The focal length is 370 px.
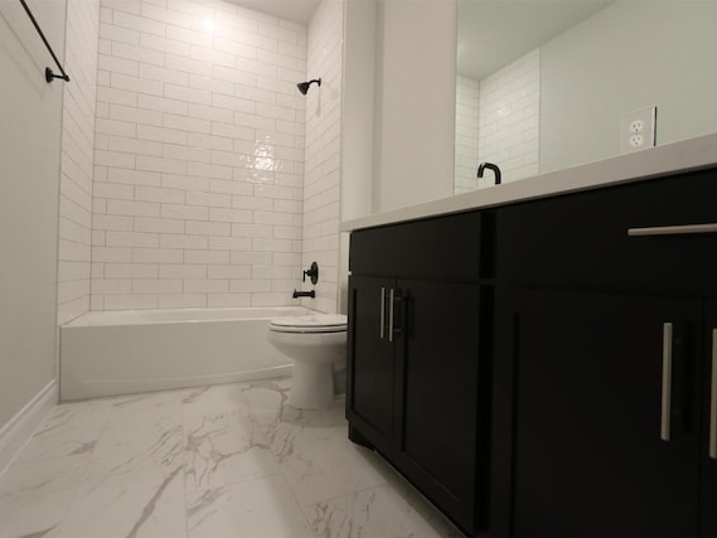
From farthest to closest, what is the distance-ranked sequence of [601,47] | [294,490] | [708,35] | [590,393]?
[601,47]
[708,35]
[294,490]
[590,393]

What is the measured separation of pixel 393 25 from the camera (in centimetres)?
222

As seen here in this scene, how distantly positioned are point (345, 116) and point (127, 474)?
2024 millimetres

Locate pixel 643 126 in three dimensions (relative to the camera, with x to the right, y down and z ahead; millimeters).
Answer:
(1401, -700, 1805)

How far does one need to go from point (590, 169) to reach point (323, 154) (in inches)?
86.7

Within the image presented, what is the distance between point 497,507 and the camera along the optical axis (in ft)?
2.68

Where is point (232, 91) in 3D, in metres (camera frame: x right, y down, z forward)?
(-0.97, -1.37, 2.90)

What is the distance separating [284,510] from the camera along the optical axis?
3.65 feet

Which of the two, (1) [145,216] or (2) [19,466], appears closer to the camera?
(2) [19,466]

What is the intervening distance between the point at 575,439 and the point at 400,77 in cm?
215

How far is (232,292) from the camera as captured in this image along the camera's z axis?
2896 mm

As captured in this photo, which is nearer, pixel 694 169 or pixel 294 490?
pixel 694 169

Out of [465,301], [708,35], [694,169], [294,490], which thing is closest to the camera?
[694,169]

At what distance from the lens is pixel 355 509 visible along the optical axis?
1114 millimetres

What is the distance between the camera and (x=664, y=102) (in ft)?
6.58

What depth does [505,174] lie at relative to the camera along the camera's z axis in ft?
9.41

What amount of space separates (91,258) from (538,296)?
2.79 metres

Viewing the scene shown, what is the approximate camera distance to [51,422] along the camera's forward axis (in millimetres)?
1702

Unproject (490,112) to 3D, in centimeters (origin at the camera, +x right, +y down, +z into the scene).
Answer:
(105, -124, 293)

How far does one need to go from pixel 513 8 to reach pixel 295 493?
9.92ft

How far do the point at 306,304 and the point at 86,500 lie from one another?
183cm

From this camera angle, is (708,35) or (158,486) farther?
(708,35)

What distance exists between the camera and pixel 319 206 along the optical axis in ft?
8.94
